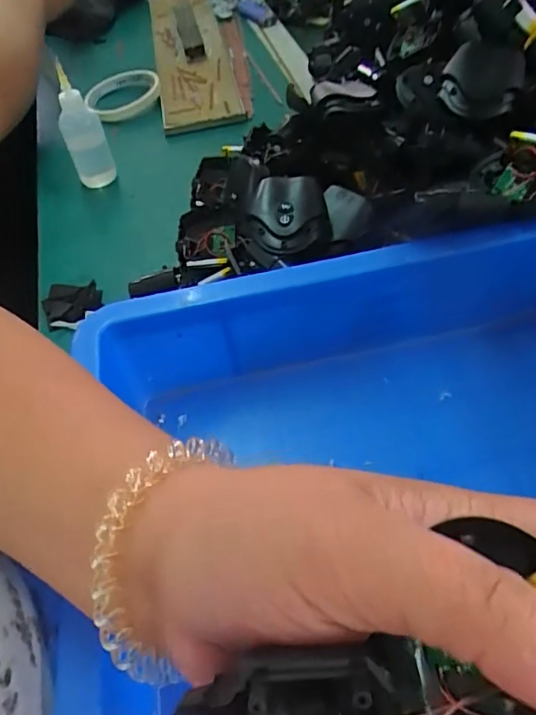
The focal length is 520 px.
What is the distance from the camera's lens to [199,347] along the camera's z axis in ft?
1.067

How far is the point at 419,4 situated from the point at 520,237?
26.2 centimetres

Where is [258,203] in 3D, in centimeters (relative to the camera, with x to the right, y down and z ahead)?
(-0.7, -10.4, 35.2)

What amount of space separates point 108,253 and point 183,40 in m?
0.414

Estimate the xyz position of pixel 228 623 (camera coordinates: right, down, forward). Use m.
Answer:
(-0.009, 0.057, 0.111)

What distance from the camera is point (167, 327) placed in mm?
310

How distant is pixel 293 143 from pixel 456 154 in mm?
125

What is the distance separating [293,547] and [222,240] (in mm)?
306

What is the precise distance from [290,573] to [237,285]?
21.9cm

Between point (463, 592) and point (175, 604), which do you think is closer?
point (463, 592)

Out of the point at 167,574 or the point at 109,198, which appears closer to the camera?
the point at 167,574

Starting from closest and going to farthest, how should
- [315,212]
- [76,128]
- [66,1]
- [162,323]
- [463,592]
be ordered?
[463,592]
[162,323]
[315,212]
[76,128]
[66,1]

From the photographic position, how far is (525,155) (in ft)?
1.047

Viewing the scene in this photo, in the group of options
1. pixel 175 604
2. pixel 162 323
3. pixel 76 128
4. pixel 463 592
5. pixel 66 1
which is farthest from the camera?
pixel 66 1

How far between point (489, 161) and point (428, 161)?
0.126 ft

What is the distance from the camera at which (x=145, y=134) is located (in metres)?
0.588

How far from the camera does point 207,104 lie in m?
0.582

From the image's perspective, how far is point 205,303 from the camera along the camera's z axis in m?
0.303

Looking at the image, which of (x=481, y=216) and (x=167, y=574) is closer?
(x=167, y=574)

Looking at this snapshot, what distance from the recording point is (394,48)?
0.476 metres

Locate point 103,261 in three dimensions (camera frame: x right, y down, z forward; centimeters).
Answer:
(-14.0, -8.2, 43.8)

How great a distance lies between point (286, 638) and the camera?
107mm

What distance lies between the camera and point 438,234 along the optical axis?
0.317m
